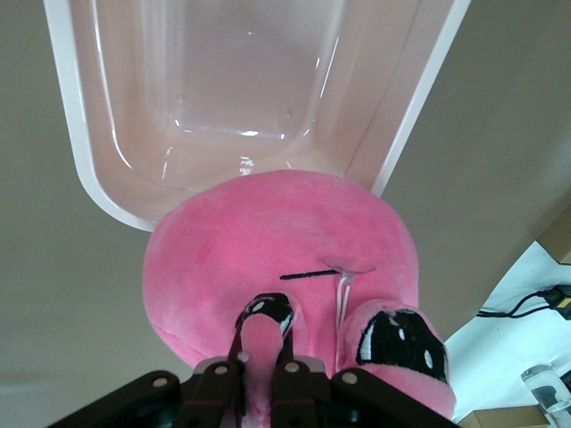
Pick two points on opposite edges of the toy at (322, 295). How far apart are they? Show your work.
Real span ~ 15.5 cm
Opposite edges: (146, 304), (418, 291)
Apparent span = sqrt((418 - 146)**2 + (304 - 291)**2) = 272 px
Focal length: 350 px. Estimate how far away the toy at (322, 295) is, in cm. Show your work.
Depth = focal length * real span / apparent span = 350 * 15.5 / 272 = 19.9 cm
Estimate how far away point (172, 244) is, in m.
0.204
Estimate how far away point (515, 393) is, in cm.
112.0
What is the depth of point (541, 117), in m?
0.448
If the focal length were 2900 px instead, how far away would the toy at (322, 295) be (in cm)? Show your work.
Depth = focal length * real span / apparent span = 2900 * 15.5 / 272 = 165.3 cm
